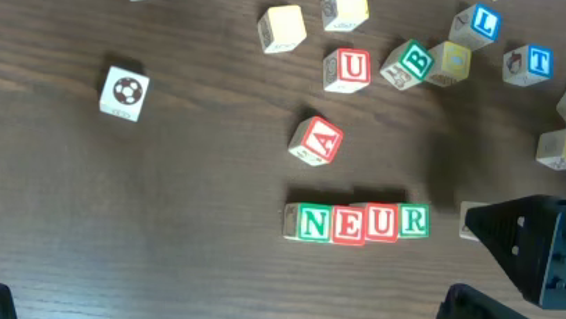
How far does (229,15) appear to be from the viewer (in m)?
0.393

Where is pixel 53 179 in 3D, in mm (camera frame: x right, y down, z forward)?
(-174, 15, 322)

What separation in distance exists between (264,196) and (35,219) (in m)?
0.182

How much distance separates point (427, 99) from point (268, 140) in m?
0.173

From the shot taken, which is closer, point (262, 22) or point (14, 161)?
point (14, 161)

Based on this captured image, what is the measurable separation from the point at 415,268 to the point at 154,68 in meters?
0.293

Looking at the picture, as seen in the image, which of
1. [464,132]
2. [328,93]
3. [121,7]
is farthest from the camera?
[464,132]

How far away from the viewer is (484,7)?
1.507ft

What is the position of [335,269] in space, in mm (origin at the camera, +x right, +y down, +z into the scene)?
(43, 95, 400)

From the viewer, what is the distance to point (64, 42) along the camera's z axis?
337 millimetres

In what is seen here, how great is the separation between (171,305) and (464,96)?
346 millimetres

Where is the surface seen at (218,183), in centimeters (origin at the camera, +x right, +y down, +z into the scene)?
(-5.4, 2.0, 37.1)

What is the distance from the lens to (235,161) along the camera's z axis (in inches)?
14.89

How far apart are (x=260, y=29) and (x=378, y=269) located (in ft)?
0.778

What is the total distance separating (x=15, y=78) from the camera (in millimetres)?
321

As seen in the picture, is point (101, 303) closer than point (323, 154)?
Yes

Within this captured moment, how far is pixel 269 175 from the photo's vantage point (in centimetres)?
38.8

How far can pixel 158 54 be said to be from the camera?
1.197 ft

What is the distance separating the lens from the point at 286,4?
1.363ft

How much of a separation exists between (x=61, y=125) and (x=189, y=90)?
106 millimetres

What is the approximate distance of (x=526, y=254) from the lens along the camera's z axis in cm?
31.6

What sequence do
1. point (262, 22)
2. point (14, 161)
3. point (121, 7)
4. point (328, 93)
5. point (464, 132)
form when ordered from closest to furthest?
point (14, 161)
point (121, 7)
point (262, 22)
point (328, 93)
point (464, 132)

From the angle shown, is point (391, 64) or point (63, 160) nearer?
point (63, 160)
